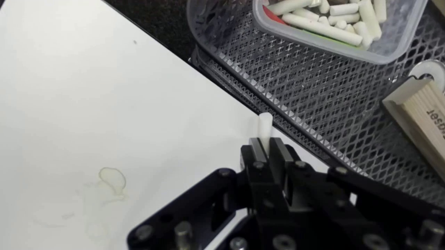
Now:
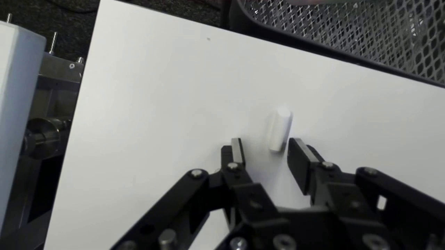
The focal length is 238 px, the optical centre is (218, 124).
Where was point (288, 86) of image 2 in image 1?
[197, 117]
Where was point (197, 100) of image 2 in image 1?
[104, 98]
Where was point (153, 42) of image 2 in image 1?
[75, 23]
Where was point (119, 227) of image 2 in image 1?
out of view
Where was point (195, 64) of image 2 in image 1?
[113, 62]
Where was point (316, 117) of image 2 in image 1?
[213, 154]
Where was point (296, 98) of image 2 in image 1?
[201, 130]
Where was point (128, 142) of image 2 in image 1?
[21, 113]
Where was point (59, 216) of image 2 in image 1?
out of view
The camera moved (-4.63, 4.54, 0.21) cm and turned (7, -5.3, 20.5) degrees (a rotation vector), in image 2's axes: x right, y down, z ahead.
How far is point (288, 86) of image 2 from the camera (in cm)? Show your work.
In image 1: (197, 117)
Lens distortion: small
Without the rotation = (197, 117) rotated by (-7, 5.3, -20.5) degrees = (223, 149)
Disparity in x = 223 - 288 = -65 px
Pixels from centre = 223 - 218 = 5 px
Depth = (focal length · move right - pixels from centre · move ahead) / disparity = (238 · (-4.63) - 5 · 0.21) / (-65) = (-1101.94 - 1.05) / (-65) = -1102.99 / (-65) = 17.0 cm
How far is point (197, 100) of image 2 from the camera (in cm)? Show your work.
In image 1: (104, 98)
Lens distortion: small
Without the rotation = (104, 98) rotated by (-7, 5.3, -20.5) degrees = (132, 163)
Disparity in x = 132 - 197 = -65 px
Pixels from centre = 132 - 218 = -86 px
Depth = (focal length · move right - pixels from centre · move ahead) / disparity = (238 · (-4.63) - (-86) · 0.21) / (-65) = (-1101.94 - (-18.06)) / (-65) = -1083.88 / (-65) = 16.7 cm
